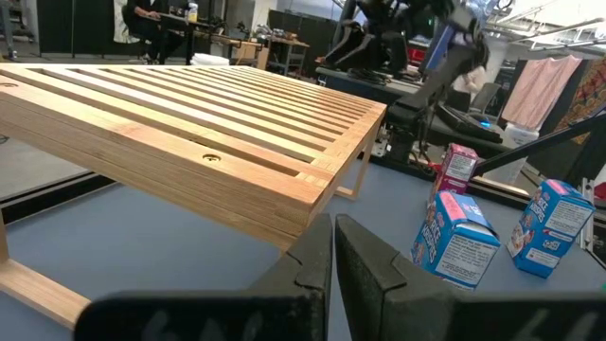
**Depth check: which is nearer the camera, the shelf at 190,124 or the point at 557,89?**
the shelf at 190,124

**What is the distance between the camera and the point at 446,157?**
around 53.6 cm

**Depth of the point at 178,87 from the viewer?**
around 26.4 cm

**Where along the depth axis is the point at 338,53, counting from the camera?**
around 57.6 cm

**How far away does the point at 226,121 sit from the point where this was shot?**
around 20.8 cm

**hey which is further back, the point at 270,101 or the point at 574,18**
the point at 574,18

